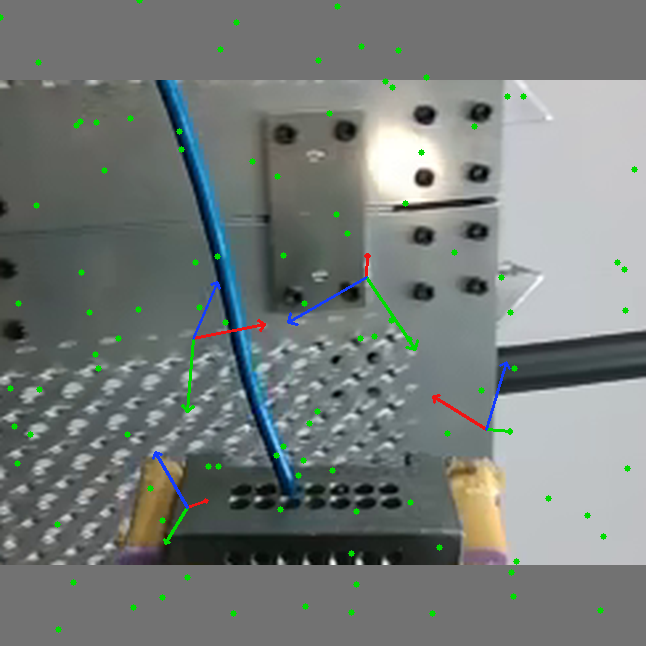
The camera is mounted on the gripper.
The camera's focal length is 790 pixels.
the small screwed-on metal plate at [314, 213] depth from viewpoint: 409 mm
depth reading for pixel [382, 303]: 430 mm
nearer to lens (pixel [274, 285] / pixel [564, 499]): pixel [274, 285]
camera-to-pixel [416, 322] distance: 436 mm
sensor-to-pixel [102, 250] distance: 396 mm
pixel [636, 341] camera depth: 507 mm
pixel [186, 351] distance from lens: 415 mm
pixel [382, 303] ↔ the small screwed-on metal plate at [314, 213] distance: 62 mm
